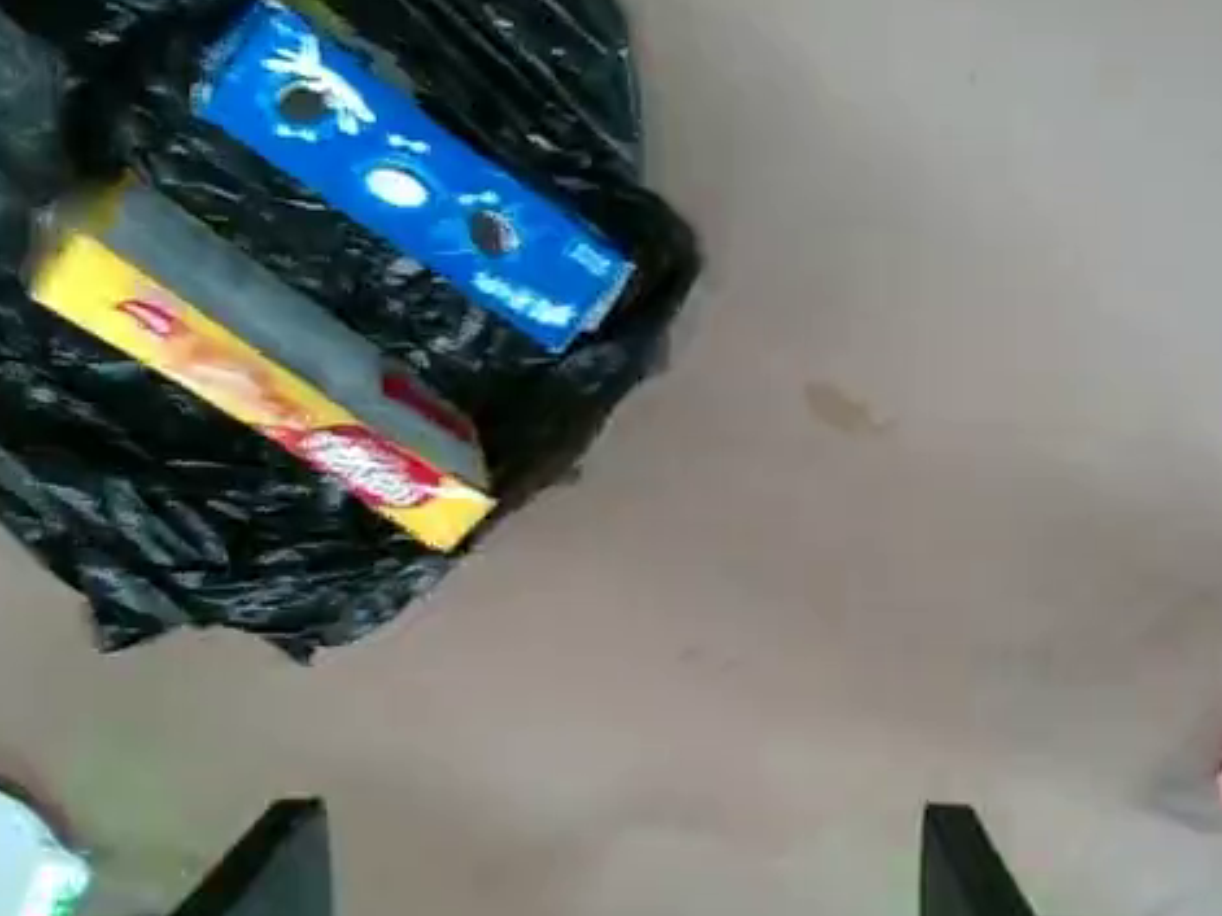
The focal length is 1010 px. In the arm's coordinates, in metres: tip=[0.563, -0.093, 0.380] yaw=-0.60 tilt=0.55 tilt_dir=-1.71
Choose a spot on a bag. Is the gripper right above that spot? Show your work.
Bag: pixel (263, 245)
Going straight down, the gripper lands at: (467, 176)
Gap right in the picture: about -0.095 m
Gap up in the picture: about -0.042 m
Picture right, in the arm's axes = (cos(yaw), sin(yaw)) = (cos(-0.60), sin(-0.60)) = (0.825, -0.565)
Picture up, in the arm's axes = (-sin(yaw), cos(yaw)) = (0.565, 0.825)
Move = gap right * picture right + gap up * picture up = -0.095 * (0.825, -0.565) + (-0.042) * (0.565, 0.825) = (-0.102, 0.019) m
Goal = tip + move = (0.563, -0.093) + (-0.102, 0.019) = (0.461, -0.074) m
Distance to move = sqrt((-0.102)^2 + 0.019^2) = 0.104 m
Lined up (within 0.02 m)? 0.104 >= 0.02, so no
